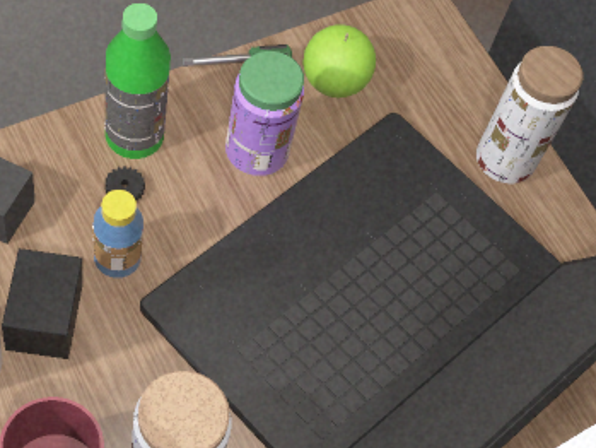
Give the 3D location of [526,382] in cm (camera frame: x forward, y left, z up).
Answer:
(99.7, -17.7, -12.3)

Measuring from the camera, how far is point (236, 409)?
1113 mm

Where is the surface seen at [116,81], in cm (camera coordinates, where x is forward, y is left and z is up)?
(113.8, 16.3, 12.9)

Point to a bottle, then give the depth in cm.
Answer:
(137, 84), 113.3 cm

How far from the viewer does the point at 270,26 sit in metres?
2.193

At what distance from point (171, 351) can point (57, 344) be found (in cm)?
10.7

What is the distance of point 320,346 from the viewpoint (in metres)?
1.153

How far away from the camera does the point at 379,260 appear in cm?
120.7

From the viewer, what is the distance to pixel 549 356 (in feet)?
3.345

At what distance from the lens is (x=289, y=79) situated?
1155 millimetres

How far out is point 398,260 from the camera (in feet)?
3.964

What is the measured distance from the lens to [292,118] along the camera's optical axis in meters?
1.176
